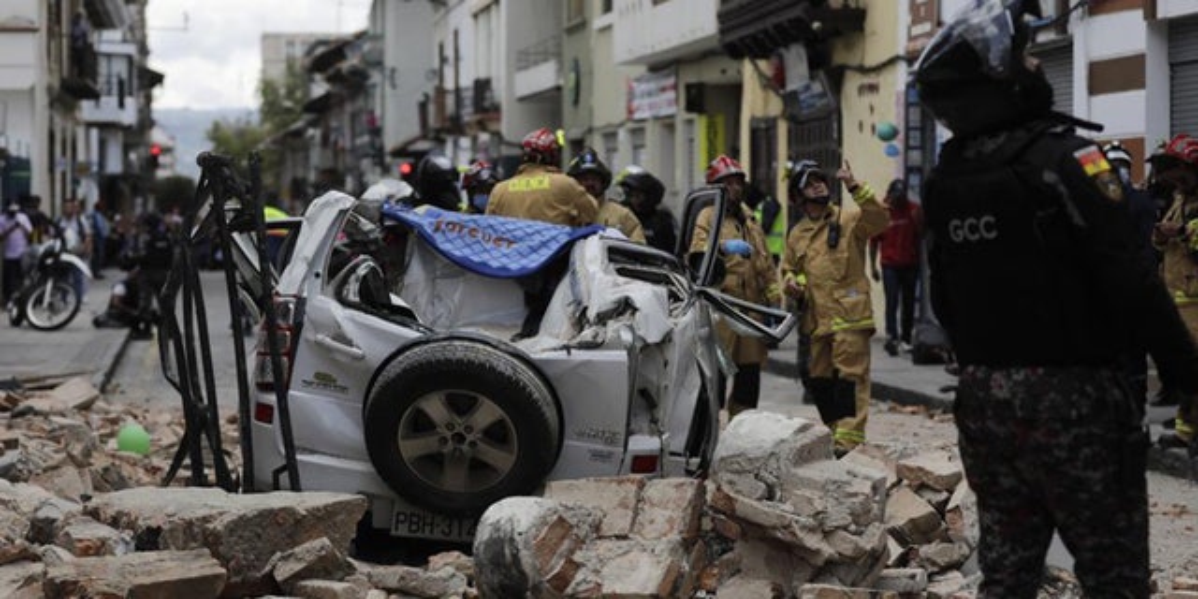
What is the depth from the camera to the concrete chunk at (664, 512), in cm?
689.8
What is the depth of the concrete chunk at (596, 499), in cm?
710.9
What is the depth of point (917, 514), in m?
7.77
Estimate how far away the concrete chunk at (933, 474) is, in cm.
815.6
